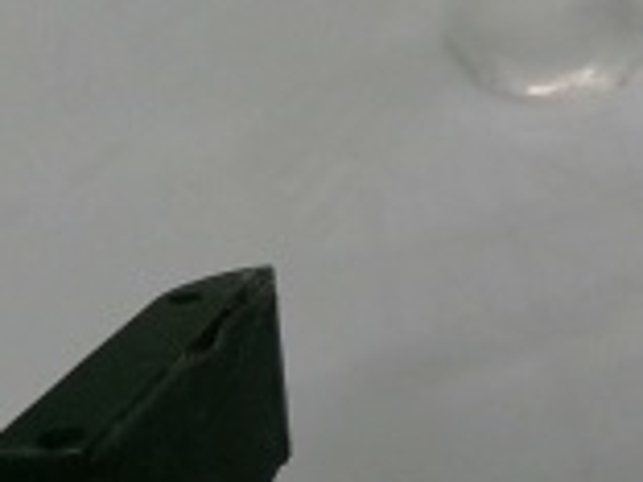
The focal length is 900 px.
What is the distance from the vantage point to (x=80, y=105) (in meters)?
0.222

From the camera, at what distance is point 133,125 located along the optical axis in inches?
8.51

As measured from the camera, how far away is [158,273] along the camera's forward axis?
191 millimetres

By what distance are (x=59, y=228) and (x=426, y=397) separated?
86mm

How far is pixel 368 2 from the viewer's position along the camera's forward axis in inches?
9.09

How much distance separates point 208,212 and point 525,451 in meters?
0.085

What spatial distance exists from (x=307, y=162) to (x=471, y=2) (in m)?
0.050

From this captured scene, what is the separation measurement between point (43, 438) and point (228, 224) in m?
0.128

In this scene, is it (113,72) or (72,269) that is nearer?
(72,269)

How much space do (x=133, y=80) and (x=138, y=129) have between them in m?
0.016

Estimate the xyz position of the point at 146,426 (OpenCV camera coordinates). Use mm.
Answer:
(-12, 14, 71)

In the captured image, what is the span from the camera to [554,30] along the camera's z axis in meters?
0.185

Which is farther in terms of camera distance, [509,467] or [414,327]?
[414,327]

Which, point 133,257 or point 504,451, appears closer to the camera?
point 504,451

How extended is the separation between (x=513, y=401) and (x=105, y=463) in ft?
0.353

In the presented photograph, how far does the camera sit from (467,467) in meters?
0.155

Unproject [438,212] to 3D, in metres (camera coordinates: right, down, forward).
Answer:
(0.025, -0.006, 0.189)

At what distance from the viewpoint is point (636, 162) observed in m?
0.188

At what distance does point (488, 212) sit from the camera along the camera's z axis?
0.187 m

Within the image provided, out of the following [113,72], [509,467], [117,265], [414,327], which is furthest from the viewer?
[113,72]

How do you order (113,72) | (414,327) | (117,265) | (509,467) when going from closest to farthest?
(509,467), (414,327), (117,265), (113,72)

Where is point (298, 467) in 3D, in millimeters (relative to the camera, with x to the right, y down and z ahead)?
(-3, 40, 161)

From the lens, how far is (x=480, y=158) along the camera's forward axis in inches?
7.72
